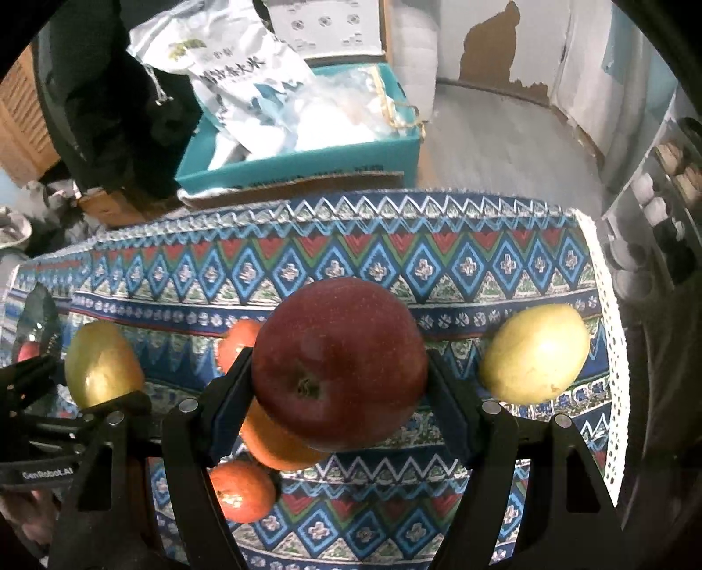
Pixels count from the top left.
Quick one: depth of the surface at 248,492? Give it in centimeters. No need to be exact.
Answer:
13 centimeters
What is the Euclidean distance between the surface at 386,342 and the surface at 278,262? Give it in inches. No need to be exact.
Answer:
6 inches
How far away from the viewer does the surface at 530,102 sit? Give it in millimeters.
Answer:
953 millimeters
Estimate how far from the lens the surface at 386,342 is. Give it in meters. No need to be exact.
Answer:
0.09 meters
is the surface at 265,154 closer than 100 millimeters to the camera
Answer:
nope
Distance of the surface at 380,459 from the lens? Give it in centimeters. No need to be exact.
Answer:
16 centimeters
